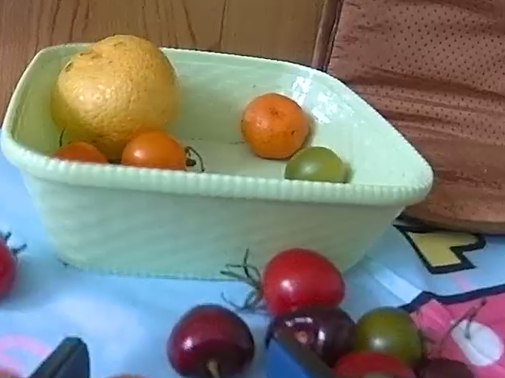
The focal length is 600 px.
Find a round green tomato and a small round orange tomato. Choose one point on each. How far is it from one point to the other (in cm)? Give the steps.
Round green tomato: at (319, 165), depth ≈ 29.2 cm
Small round orange tomato: at (149, 148), depth ≈ 28.0 cm
Offset in the image plane ≈ 8.3 cm
Depth offset = 29.2 − 28.0 = 1.2 cm
Straight-line distance = √(offset in the image plane² + depth offset²) = √(8.3² + 1.2²) = 8.4 cm
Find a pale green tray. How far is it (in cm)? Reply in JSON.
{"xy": [108, 216], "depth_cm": 21.4}
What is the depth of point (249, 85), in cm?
35.7
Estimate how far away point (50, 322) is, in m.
0.209
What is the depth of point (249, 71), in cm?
35.6
